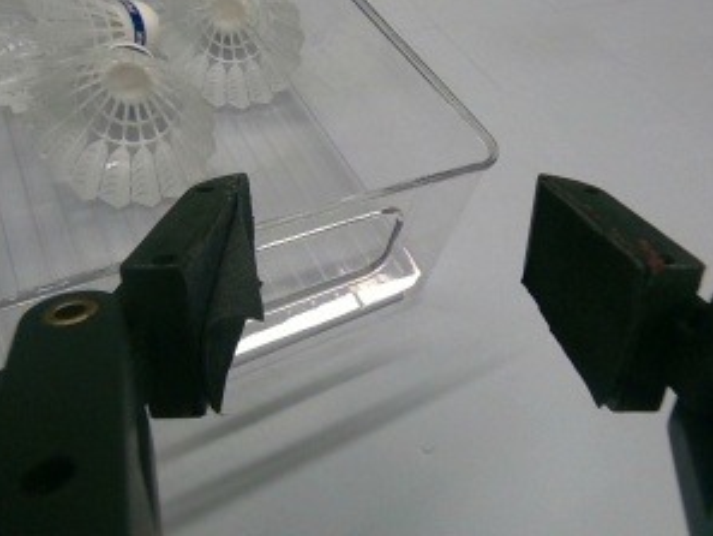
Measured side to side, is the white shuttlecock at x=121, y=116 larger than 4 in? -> No.
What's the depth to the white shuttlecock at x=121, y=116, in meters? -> It's 0.223 m away.
